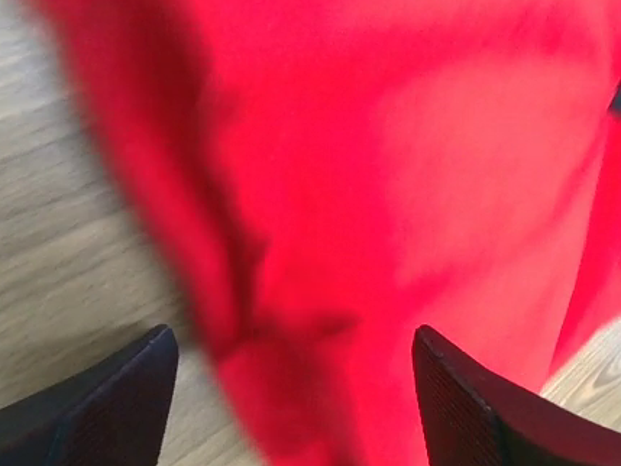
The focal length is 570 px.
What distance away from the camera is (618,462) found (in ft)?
0.20

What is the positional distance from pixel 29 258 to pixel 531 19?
0.16m

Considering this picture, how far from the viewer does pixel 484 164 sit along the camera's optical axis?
0.590 feet

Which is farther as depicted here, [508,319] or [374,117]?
[508,319]

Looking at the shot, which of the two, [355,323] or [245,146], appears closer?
[245,146]

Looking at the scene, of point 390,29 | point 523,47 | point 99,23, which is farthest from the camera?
point 523,47

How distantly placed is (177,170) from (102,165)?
1.8 centimetres

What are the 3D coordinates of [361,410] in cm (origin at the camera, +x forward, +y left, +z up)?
(16.3, -1.5, -5.2)

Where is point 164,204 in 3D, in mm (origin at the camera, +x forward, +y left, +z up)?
(139, 36, 7)

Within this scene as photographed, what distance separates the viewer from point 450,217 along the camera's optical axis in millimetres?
174

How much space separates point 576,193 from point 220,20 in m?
0.15

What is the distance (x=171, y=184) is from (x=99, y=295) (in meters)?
0.03

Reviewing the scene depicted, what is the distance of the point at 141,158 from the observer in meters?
0.13

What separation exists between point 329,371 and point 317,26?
0.09 meters

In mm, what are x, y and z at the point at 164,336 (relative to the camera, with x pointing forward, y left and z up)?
(138, 36, -25)

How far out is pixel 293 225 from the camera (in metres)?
0.15

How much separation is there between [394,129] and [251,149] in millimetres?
43

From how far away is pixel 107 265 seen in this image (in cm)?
14.0

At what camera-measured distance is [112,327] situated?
14.4 centimetres

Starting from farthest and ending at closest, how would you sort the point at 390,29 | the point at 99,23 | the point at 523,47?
1. the point at 523,47
2. the point at 390,29
3. the point at 99,23

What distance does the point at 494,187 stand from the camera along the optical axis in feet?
0.60

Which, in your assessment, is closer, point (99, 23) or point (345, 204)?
point (99, 23)

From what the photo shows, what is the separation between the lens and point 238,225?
5.61 inches
